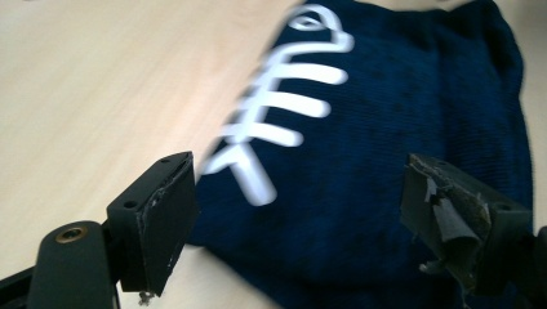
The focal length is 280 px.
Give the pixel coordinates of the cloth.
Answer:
(387, 160)

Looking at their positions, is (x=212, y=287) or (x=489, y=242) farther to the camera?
(x=212, y=287)

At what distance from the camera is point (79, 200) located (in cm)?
18.3

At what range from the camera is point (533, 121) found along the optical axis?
18.8 cm

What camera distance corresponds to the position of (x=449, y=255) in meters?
0.074

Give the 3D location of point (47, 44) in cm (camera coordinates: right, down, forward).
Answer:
(-21.8, -10.6, 26.7)

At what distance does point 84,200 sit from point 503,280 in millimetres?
214

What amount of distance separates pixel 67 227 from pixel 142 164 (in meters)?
0.135

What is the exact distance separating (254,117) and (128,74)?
155 millimetres

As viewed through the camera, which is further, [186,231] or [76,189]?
[76,189]

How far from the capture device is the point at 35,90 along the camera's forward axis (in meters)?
0.236

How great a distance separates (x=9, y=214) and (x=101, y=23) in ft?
0.643

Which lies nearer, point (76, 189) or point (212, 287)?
point (212, 287)

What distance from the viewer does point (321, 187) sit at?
13.7 cm

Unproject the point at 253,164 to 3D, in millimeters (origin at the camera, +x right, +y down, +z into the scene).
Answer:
(-10, 5, 139)

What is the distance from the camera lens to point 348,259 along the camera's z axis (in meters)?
0.129

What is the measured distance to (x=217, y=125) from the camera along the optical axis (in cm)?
20.6

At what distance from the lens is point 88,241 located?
0.061 metres
